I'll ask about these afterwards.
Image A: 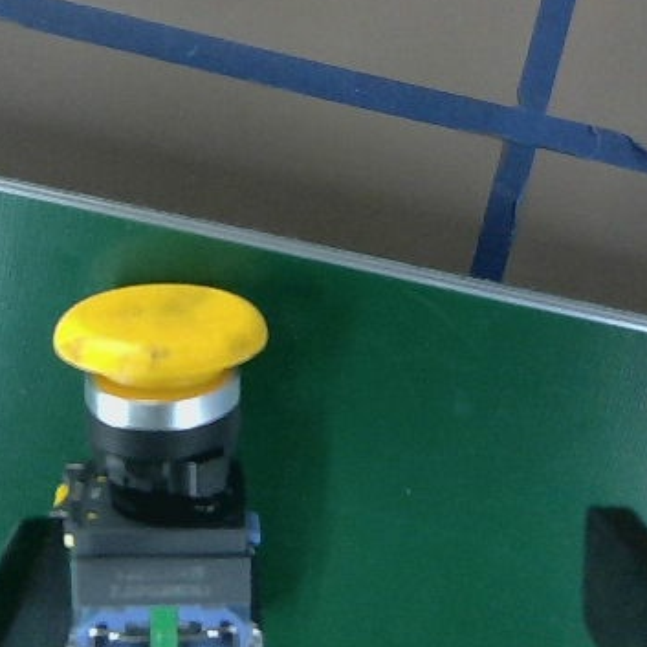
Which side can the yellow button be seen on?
Left

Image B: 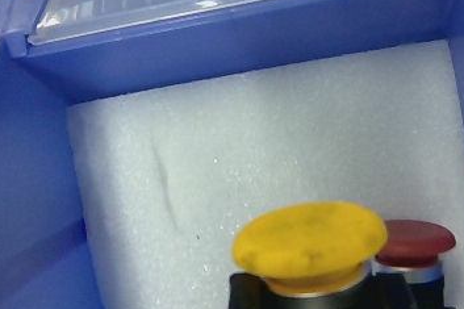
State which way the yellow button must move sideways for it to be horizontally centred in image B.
Left

